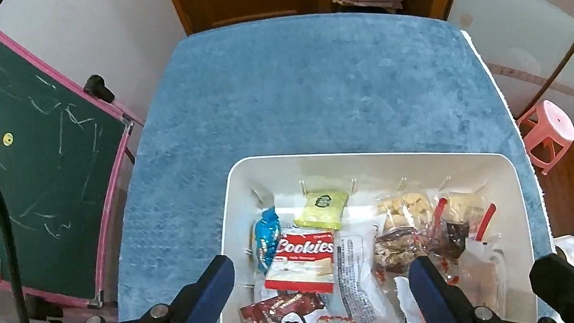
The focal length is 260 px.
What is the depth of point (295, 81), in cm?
39.8
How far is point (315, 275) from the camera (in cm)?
23.4
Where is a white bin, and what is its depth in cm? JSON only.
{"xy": [258, 182], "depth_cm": 28.3}
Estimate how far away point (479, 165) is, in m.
0.26
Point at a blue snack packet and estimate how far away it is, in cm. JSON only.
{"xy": [267, 227], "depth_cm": 27.9}
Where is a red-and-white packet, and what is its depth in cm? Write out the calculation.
Position in the image: (302, 265)
Edges: (273, 258), (333, 263)
Apparent size = sqrt((333 - 273)^2 + (263 - 258)^2) = 60 px
Physical size: about 6.0 cm
Distance from the camera = focal length * physical size / apparent size = 260 * 6.0 / 60 = 26.0 cm
